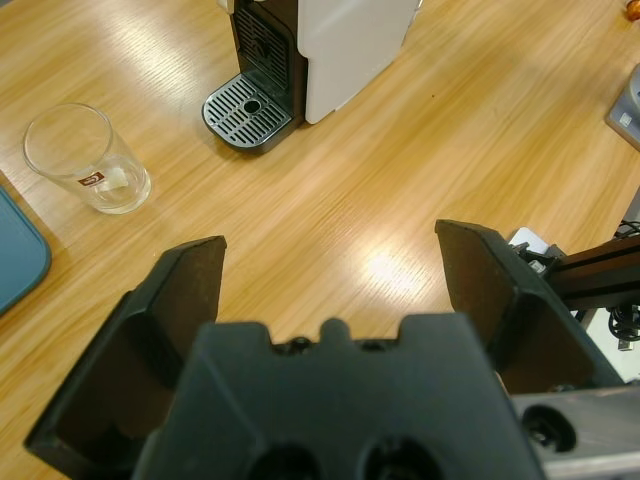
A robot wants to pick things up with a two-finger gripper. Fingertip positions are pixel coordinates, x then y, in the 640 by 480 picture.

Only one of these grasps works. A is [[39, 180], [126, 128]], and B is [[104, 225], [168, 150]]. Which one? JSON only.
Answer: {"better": "A", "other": "slips"}

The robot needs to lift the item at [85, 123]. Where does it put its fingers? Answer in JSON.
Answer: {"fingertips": [[42, 188], [124, 125]]}

